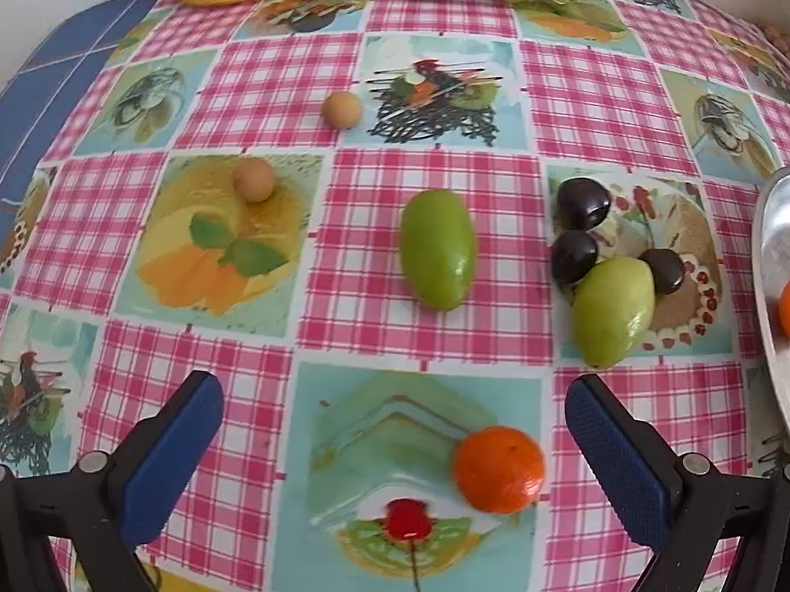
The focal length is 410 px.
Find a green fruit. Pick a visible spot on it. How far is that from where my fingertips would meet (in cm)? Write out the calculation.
Where the fingertips would meet: pixel (390, 360), depth ~ 13.1 cm
Green fruit: pixel (437, 239), depth ~ 17.9 cm
Ahead = object depth - fingertip depth = 17.9 - 13.1 = 4.8 cm
Right of the fingertips ~ 2.1 cm
Down from the fingertips ~ -4.1 cm
Distance = sqrt(ahead**2 + right**2 + down**2) = sqrt(4.8**2 + 2.1**2 + (-4.1)**2) = 6.7 cm
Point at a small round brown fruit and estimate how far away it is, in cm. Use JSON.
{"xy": [254, 178], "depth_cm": 21.7}
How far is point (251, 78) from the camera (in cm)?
28.9
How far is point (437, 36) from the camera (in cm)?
29.3
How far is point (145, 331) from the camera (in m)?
0.199
